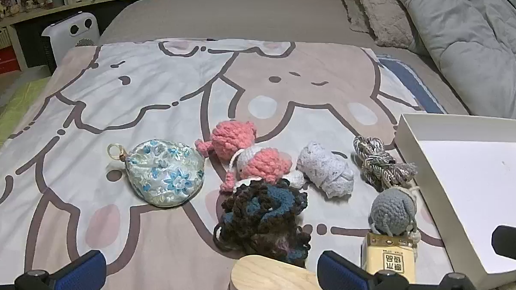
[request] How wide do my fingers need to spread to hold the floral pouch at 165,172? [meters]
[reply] Approximately 0.089 m
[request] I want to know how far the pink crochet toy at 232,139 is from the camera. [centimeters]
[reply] Approximately 38.3 cm
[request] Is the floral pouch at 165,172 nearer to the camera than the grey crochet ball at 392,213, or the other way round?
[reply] The grey crochet ball
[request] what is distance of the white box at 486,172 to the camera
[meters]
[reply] Approximately 0.364 m
